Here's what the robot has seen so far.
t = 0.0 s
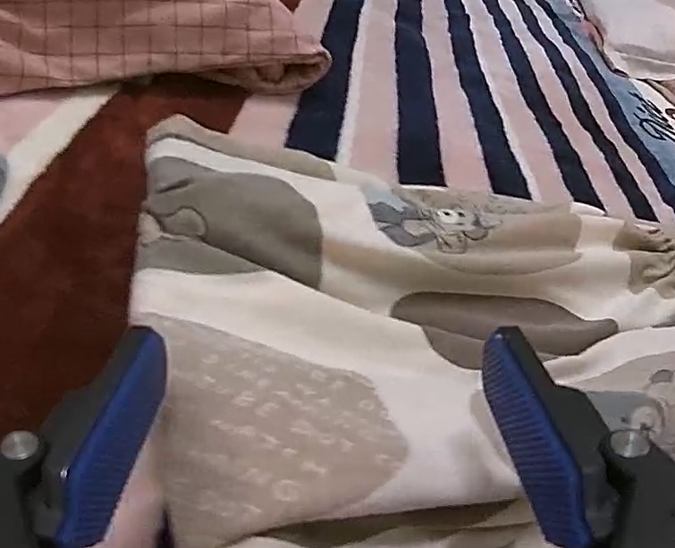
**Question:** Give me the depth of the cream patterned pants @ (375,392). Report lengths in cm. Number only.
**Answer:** 15.5

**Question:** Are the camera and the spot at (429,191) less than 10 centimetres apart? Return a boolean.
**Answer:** false

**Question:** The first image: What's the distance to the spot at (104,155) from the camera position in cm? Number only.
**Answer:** 25.1

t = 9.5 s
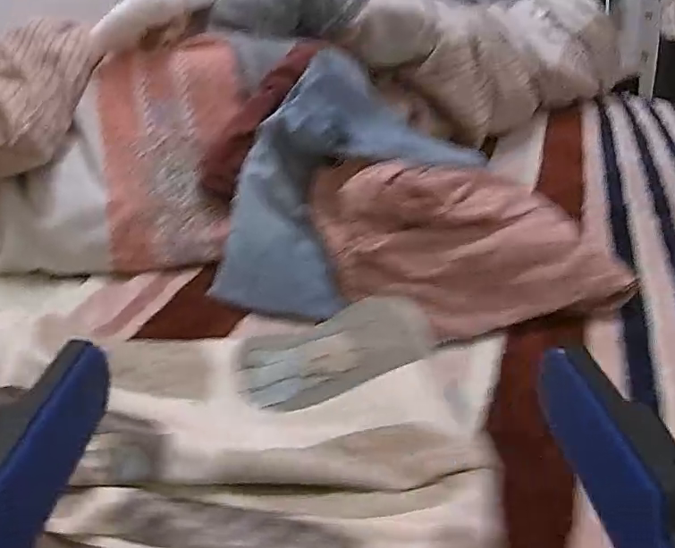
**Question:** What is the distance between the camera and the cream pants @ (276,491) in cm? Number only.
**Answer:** 22.4

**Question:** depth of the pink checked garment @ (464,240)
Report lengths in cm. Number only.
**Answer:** 43.4

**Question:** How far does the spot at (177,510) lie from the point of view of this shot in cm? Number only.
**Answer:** 21.5

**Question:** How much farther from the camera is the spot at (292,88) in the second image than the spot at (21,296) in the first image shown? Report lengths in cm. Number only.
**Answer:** 29.3

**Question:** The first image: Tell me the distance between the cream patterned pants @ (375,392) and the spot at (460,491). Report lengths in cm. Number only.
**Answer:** 4.0

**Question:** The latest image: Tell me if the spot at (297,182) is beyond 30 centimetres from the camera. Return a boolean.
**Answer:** true

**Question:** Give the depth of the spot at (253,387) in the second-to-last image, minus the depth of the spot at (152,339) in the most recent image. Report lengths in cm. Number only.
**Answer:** -29.5

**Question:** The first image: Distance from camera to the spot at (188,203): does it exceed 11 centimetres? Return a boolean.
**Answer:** true

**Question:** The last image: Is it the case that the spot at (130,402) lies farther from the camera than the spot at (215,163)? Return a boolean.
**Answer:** false

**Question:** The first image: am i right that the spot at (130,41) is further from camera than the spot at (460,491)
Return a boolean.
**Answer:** true

